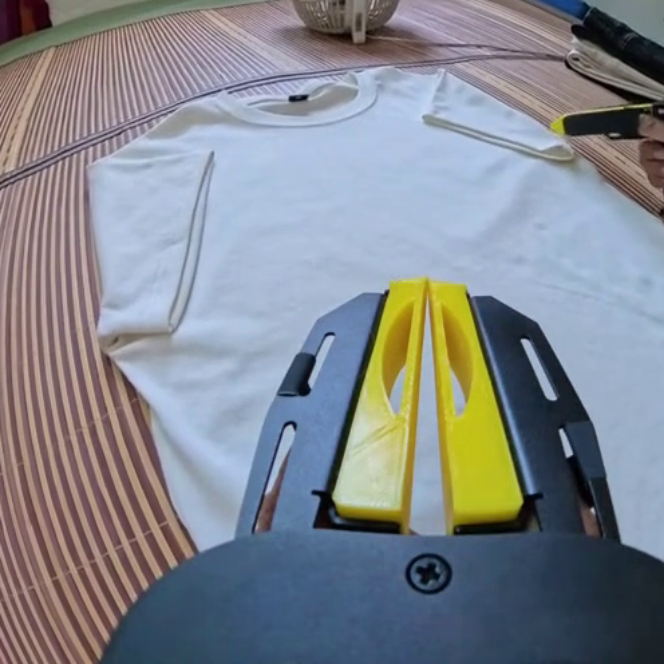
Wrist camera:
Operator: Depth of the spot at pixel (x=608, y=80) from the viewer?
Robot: From the lens, the spot at pixel (x=608, y=80) is about 68 cm away.
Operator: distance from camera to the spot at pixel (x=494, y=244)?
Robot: The distance from the camera to the spot at pixel (x=494, y=244) is 38 cm.
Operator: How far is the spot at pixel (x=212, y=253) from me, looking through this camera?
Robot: Along the camera's viewing axis, the spot at pixel (x=212, y=253) is 36 cm out.
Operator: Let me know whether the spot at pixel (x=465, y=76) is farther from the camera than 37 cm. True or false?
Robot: True.
